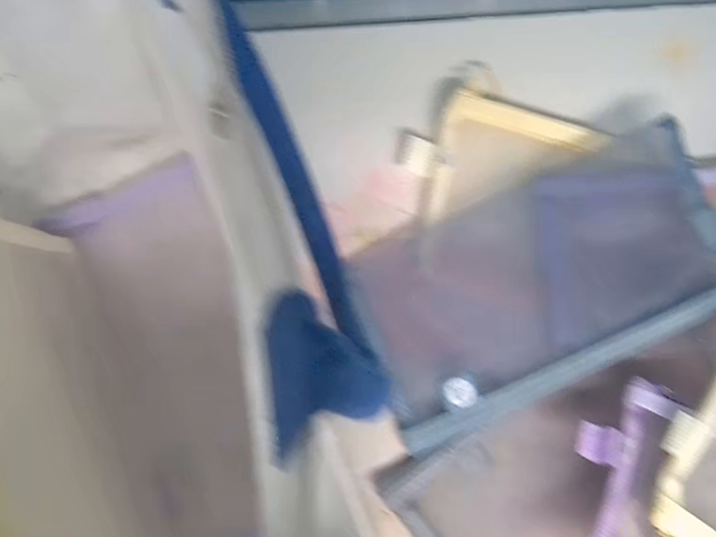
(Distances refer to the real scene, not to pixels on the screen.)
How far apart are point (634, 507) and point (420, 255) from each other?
0.184 meters

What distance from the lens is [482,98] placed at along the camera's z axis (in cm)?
43.5

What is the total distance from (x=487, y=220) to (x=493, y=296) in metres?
0.053

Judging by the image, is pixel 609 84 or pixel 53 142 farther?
pixel 609 84

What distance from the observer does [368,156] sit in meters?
0.428

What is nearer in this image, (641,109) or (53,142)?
(53,142)

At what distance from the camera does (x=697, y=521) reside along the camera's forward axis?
0.290m

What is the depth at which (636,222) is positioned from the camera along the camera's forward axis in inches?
14.93

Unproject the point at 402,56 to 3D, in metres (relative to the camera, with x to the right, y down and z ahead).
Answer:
(0.033, -0.134, 0.452)

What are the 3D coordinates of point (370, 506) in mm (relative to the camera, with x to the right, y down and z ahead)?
(9, 132, 364)

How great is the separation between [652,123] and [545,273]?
0.142 m

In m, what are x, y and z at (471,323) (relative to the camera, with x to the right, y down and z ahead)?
(0.069, 0.032, 0.373)

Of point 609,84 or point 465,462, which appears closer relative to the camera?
point 465,462

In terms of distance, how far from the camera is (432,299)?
37.8 centimetres

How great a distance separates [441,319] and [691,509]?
0.165 metres

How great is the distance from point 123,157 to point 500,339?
0.248 metres

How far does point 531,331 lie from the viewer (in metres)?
0.367

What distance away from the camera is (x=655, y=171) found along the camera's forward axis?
1.310 feet

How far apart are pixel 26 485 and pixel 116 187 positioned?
188mm

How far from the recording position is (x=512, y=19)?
0.460 meters

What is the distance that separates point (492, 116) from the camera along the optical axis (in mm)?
430
